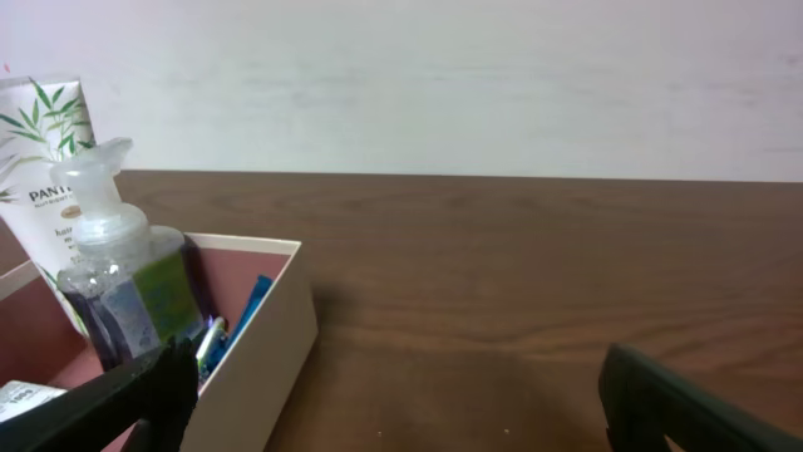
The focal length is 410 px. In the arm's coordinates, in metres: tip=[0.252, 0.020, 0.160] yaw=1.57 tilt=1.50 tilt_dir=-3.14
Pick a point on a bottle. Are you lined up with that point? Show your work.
Bottle: at (123, 284)
Going straight down, the gripper lands: below the picture
Error right in the picture ≈ -0.180 m
Error up in the picture ≈ 0.139 m
Picture right, in the arm's axes = (cos(yaw), sin(yaw)) = (cos(1.57), sin(1.57)) = (0.001, 1.000)
Picture up, in the arm's axes = (-sin(yaw), cos(yaw)) = (-1.000, 0.001)
Move = error right × picture right + error up × picture up = -0.180 × (0.001, 1.000) + 0.139 × (-1.000, 0.001) = (-0.139, -0.180) m
Target = tip + move = (0.252, 0.020) + (-0.139, -0.180) = (0.113, -0.160) m
Distance to move = √((-0.139)² + (-0.180)²) = 0.227 m
Lined up (within 0.02 m)? 0.227 ≥ 0.02, so no
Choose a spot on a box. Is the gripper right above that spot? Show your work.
Box: at (48, 357)
Going straight down, the gripper lands: below the picture
Error right in the picture ≈ -0.273 m
Error up in the picture ≈ 0.149 m
Picture right, in the arm's axes = (cos(yaw), sin(yaw)) = (cos(1.57), sin(1.57)) = (0.001, 1.000)
Picture up, in the arm's axes = (-sin(yaw), cos(yaw)) = (-1.000, 0.001)
Move = error right × picture right + error up × picture up = -0.273 × (0.001, 1.000) + 0.149 × (-1.000, 0.001) = (-0.149, -0.273) m
Target = tip + move = (0.252, 0.020) + (-0.149, -0.273) = (0.103, -0.253) m
Distance to move = √((-0.149)² + (-0.273)²) = 0.311 m
Lined up (within 0.02 m)? 0.311 ≥ 0.02, so no
